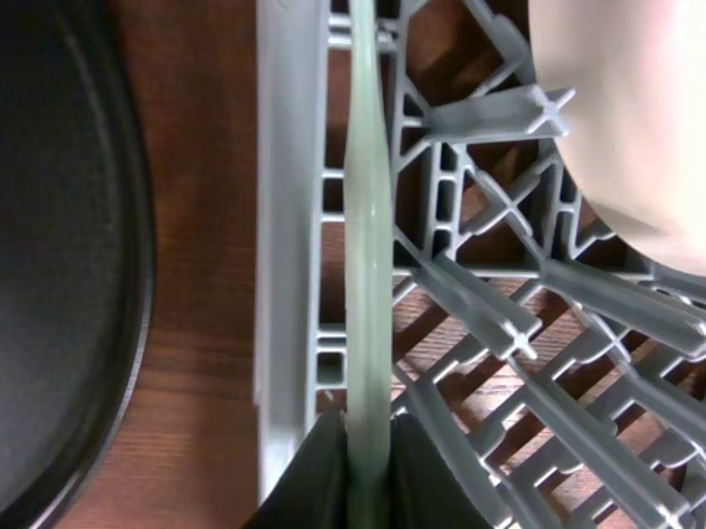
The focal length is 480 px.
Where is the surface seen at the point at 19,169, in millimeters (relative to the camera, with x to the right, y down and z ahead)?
(-119, -34, 172)

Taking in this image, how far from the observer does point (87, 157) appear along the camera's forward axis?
6.84 inches

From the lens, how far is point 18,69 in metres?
0.17

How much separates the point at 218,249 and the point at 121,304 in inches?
1.66

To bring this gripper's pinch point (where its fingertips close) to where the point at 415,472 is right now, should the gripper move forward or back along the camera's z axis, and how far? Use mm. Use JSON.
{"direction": "back", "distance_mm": 28}

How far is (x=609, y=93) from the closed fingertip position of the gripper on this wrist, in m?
0.10

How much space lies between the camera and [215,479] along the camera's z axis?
0.699 feet

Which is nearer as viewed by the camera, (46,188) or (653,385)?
(46,188)

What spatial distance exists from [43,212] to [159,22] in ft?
0.27

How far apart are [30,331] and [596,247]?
0.760ft

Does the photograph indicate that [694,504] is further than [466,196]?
Yes

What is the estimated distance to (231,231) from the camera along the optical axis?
19.0 cm

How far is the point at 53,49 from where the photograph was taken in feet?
0.54

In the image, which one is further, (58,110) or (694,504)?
(694,504)

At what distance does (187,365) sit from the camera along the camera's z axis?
200 millimetres

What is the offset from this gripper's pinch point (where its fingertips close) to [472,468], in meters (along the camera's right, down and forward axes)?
(0.034, 0.028, 0.051)

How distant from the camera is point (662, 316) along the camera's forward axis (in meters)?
0.13

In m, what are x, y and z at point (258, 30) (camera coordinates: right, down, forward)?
(-0.034, -0.085, 0.172)

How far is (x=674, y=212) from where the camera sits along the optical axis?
0.12m

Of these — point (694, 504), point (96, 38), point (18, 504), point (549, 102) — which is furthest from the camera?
point (694, 504)

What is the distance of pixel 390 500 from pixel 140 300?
0.424 feet

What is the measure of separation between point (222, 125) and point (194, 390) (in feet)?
0.36

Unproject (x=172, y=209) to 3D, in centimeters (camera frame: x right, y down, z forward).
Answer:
(-6.9, -2.1, 18.5)

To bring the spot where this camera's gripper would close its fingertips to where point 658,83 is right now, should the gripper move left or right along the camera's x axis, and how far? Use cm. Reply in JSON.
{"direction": "right", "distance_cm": 6.8}

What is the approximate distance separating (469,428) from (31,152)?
21.0 centimetres

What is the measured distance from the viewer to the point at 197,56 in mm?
174

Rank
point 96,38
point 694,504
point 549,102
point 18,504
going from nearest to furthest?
point 549,102
point 96,38
point 18,504
point 694,504
